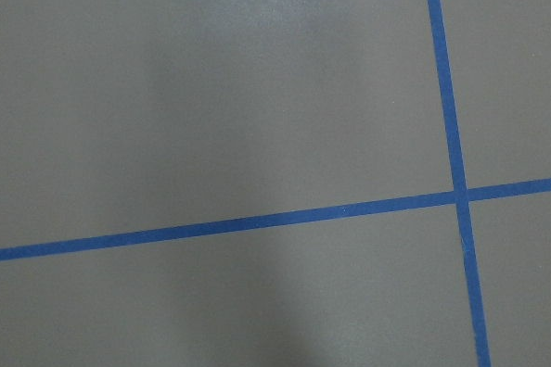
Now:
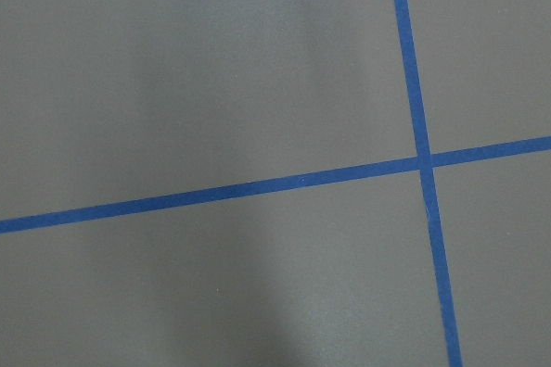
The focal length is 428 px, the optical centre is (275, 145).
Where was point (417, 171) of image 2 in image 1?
[454, 205]
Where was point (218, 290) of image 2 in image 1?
[261, 313]
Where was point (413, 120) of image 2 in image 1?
[450, 156]
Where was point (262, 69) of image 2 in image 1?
[307, 104]
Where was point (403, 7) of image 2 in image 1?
[443, 48]
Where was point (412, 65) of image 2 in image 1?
[450, 103]
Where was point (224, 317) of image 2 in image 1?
[267, 338]
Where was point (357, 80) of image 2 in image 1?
[397, 116]
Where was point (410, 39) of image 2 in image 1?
[449, 78]
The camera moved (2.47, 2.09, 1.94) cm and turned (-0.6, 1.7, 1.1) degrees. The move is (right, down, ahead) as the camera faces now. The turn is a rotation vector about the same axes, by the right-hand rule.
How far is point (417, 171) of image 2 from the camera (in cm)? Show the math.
Same point in image 1: (454, 205)
Lens distortion: small
Corrected for the turn = (454, 205) rotated by (0.6, -1.7, -1.1) degrees = (440, 196)
Parallax in y = 196 − 171 = 25 px
Pixels from centre = 196 − 145 = 51 px
Depth = (focal length × move down − pixels from centre × move ahead) ÷ parallax = (428 × 2.09 − 51 × 1.94) ÷ 25 = (894.52 − 98.94) ÷ 25 = 795.58 ÷ 25 = 31.8 cm
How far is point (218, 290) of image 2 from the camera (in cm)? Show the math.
Same point in image 1: (261, 313)
Lens distortion: small
Corrected for the turn = (261, 313) rotated by (0.6, -1.7, -1.1) degrees = (252, 308)
Parallax in x = 252 − 218 = 34 px
Pixels from centre = 252 − 275 = -23 px
Depth = (focal length × move right − pixels from centre × move ahead) ÷ parallax = (428 × 2.47 − (-23) × 1.94) ÷ 34 = (1057.16 − (-44.62)) ÷ 34 = 1101.78 ÷ 34 = 32.4 cm
